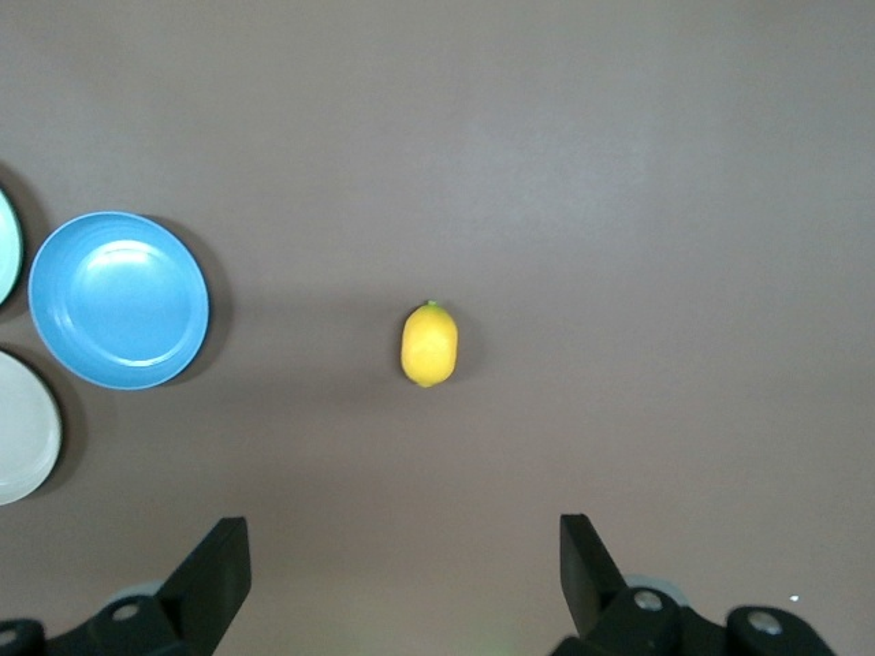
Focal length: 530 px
real length of the lemon, in inches? A rough figure will do. Leave out the unit.
4
Let's figure out how wide the lemon is. [inches] A rough figure will do. Leave out the unit.
2
4 inches wide hole, the blue plate at (119,301) pass or not
No
Estimate the distance between the camera and the blue plate at (119,301). [inches] A rough figure will do. Leave out the unit.
23
